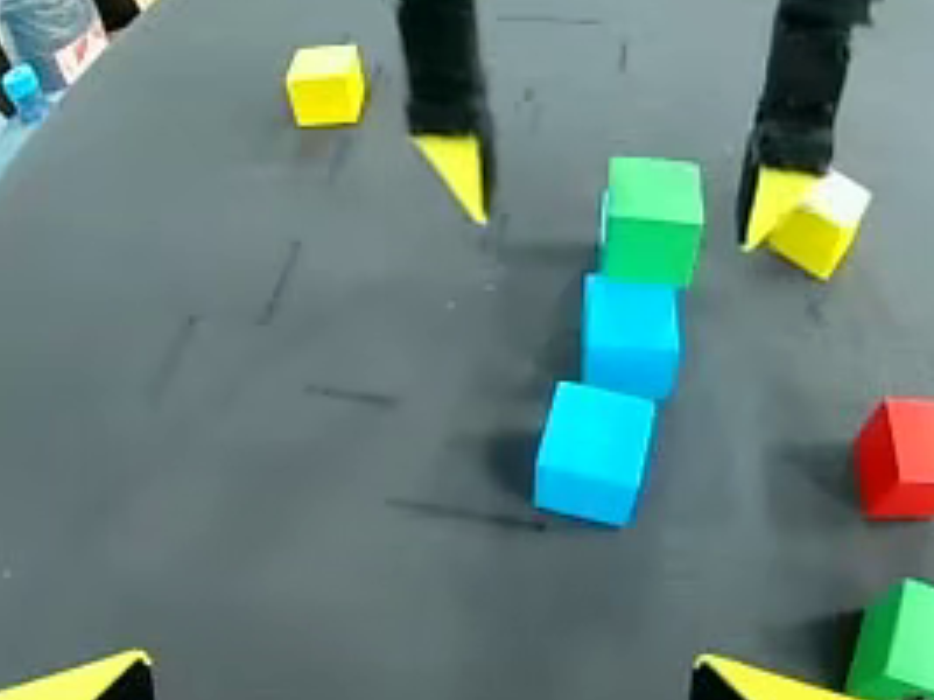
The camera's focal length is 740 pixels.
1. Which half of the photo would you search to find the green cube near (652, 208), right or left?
right
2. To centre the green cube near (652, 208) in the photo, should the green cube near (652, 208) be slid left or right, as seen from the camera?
left
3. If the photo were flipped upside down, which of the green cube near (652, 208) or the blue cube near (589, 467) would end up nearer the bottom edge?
the green cube
